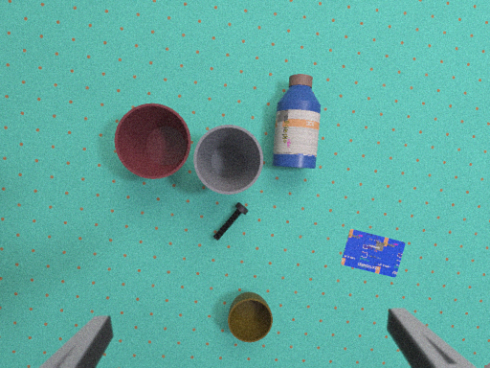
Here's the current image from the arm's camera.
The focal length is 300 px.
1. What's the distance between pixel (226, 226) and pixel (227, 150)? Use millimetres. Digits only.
103
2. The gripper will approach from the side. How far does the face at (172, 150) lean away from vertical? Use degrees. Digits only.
90
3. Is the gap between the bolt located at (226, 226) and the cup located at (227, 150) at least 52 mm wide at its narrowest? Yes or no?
no
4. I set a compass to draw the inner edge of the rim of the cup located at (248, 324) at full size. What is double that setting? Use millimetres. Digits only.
54
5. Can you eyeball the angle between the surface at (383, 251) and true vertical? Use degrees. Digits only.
90
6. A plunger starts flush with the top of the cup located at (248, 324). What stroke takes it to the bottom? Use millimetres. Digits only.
41
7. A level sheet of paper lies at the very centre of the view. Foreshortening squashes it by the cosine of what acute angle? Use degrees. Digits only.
5
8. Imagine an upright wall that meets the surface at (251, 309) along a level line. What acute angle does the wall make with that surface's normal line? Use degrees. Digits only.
0
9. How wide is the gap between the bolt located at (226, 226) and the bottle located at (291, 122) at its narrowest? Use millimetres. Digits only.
66
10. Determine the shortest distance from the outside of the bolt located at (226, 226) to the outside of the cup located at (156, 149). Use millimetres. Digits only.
91
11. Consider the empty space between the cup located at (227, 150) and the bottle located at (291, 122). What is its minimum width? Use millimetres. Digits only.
28
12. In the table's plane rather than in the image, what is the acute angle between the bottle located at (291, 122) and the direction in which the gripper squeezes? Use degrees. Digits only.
84
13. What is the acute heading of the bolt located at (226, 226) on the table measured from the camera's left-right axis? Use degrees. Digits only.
49
